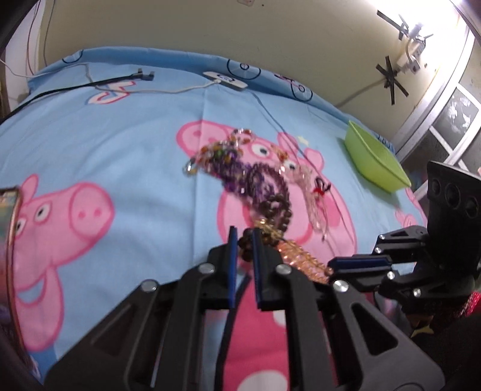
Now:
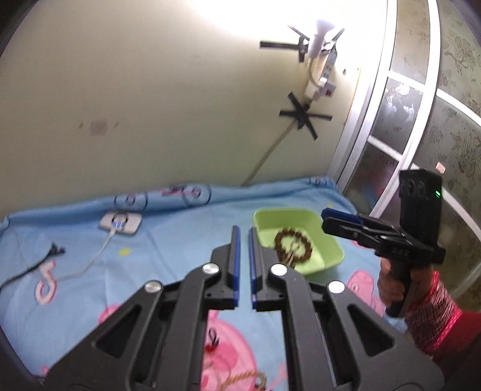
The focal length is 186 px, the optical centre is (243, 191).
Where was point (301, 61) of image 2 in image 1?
[399, 38]
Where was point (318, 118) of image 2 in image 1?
[399, 88]
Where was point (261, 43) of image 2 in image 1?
[378, 11]
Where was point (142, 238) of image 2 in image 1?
[248, 95]
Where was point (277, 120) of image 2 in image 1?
[373, 69]
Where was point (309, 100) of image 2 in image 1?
[398, 69]
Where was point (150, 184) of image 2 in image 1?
[265, 65]
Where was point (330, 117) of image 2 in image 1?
[407, 94]
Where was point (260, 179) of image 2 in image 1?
[347, 110]
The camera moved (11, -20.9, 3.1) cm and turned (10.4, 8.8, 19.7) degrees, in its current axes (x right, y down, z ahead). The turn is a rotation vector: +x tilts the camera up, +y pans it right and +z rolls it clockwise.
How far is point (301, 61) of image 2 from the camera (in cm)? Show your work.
Match in image 1: (399, 38)
Lens distortion: too large to triangulate
Depth ≈ 36.8 cm
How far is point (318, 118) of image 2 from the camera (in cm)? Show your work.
Match in image 1: (399, 88)
Lens distortion: too large to triangulate
Depth ≈ 51.0 cm
